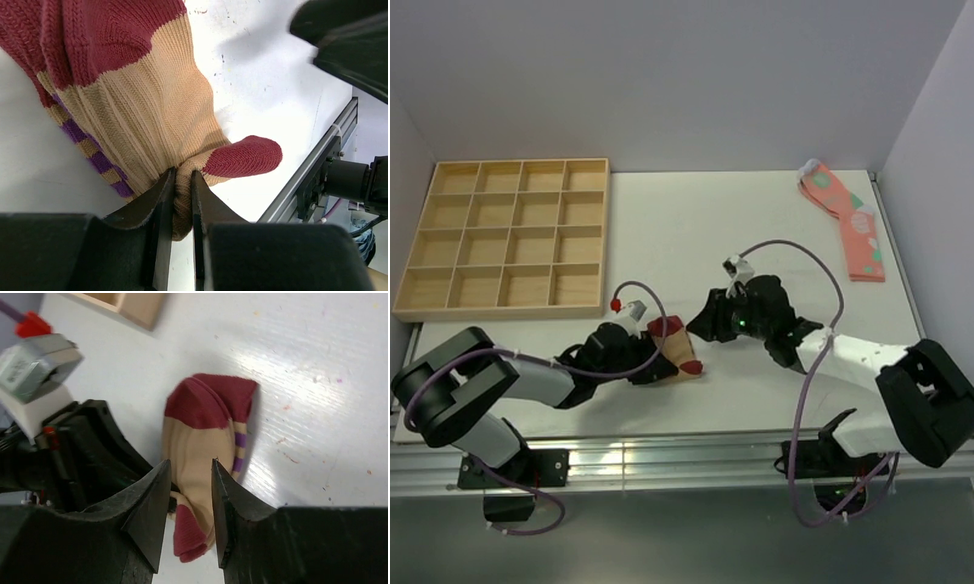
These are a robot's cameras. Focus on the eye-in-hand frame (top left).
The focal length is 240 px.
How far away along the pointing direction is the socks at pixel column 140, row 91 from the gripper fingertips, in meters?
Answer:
~0.017m.
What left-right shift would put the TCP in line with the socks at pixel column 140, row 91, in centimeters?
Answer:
Left 2.1cm.
